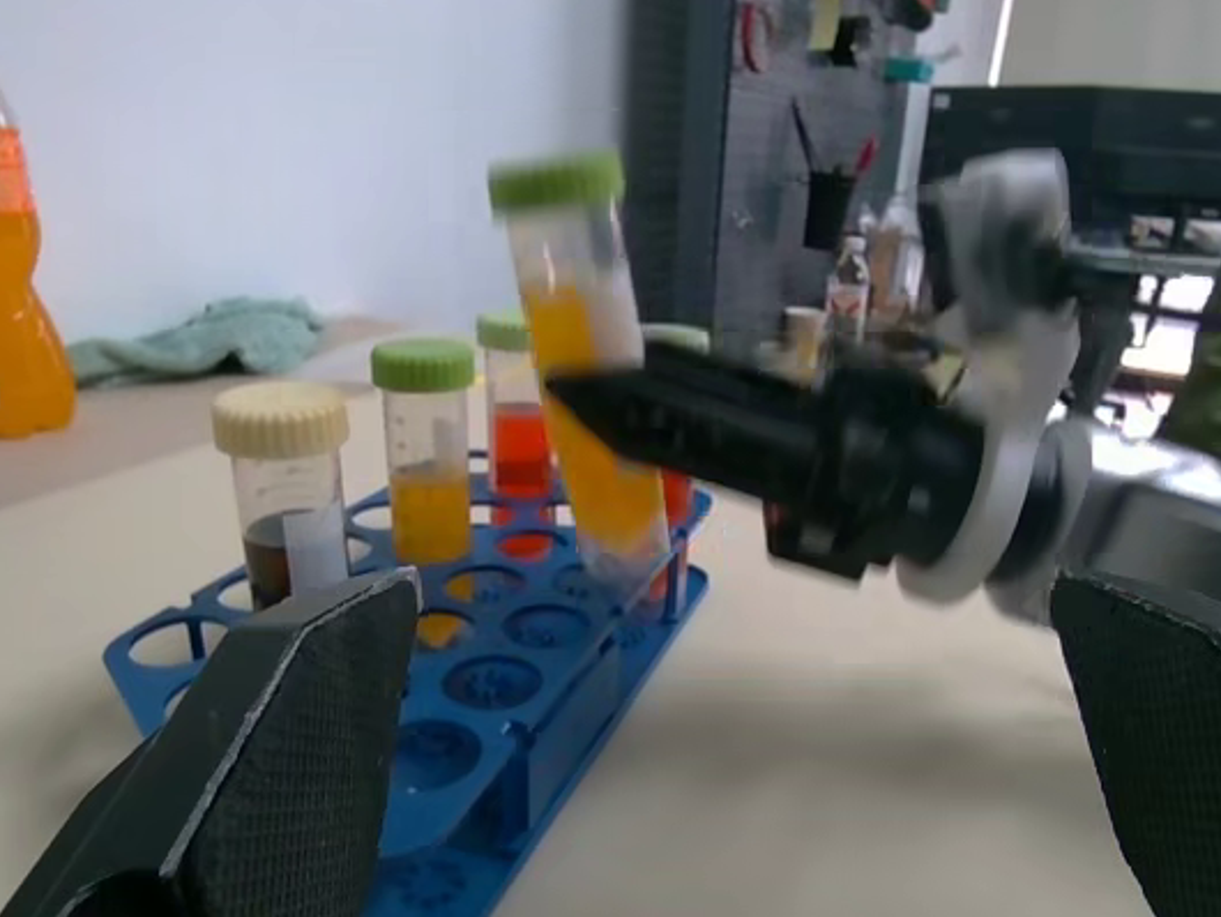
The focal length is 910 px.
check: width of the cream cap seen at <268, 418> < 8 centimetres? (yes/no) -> yes
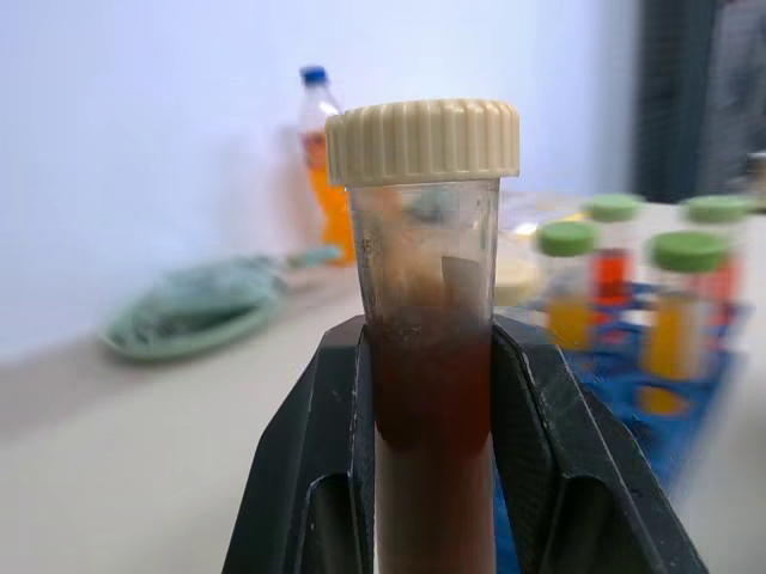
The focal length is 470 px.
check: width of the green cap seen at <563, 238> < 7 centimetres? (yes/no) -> yes
